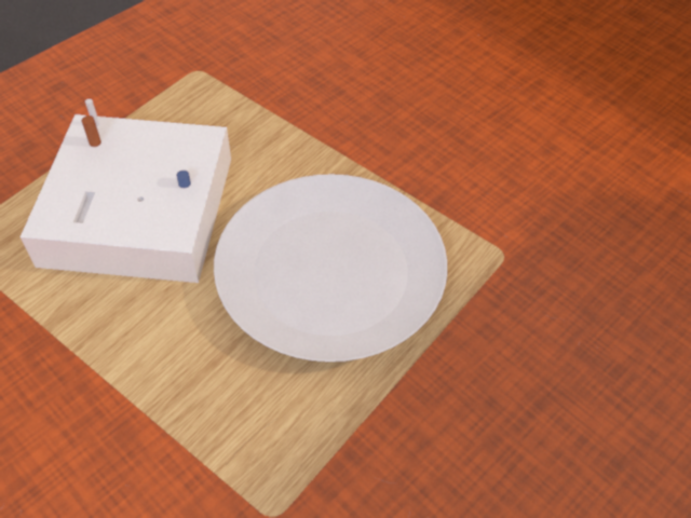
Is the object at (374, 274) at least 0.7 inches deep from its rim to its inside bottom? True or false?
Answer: false
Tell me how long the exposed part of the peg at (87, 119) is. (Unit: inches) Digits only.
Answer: 1.0
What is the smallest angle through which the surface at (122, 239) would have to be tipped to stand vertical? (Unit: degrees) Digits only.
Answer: 90
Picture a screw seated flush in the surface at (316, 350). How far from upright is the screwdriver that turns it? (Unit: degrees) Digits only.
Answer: 25
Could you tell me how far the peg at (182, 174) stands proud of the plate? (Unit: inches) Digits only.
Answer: 0.4
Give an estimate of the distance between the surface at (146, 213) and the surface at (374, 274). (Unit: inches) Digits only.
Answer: 7.1
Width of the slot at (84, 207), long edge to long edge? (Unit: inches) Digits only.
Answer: 0.3
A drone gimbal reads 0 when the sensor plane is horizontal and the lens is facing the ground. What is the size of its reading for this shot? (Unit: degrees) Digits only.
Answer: 37
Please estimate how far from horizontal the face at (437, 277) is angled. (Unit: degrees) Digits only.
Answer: 30
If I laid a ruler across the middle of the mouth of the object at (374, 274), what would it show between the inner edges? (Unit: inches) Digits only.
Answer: 6.9
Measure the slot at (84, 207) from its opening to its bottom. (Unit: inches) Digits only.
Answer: 0.3
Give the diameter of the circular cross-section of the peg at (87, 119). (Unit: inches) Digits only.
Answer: 0.4
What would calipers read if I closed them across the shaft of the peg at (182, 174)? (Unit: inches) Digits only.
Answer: 0.4
